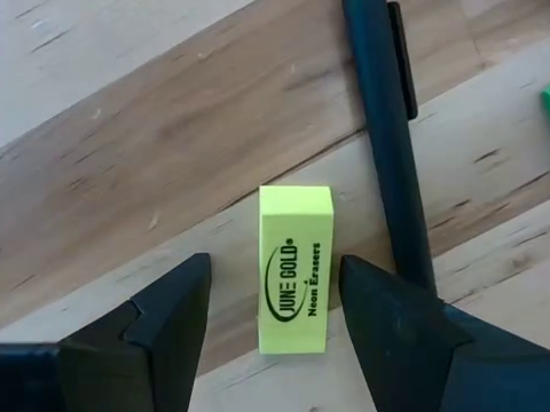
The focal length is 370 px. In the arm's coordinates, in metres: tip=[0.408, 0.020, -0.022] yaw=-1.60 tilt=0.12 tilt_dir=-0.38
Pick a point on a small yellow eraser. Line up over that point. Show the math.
Small yellow eraser: at (296, 206)
Spot straight below the gripper: (281, 273)
Offset right in the picture ≈ 0.001 m
Offset up in the picture ≈ 0.024 m
Picture right, in the arm's axes = (cos(yaw), sin(yaw)) = (cos(-1.60), sin(-1.60)) = (-0.029, -1.000)
Picture up, in the arm's axes = (-sin(yaw), cos(yaw)) = (1.000, -0.029)
Move = offset right * picture right + offset up * picture up = 0.001 * (-0.029, -1.000) + 0.024 * (1.000, -0.029) = (0.024, -0.002) m
Target = tip + move = (0.408, 0.020) + (0.024, -0.002) = (0.432, 0.018) m
Distance to move = sqrt(0.024^2 + (-0.002)^2) = 0.024 m
Lined up to begin with (within 0.02 m)? 0.024 >= 0.02, so no
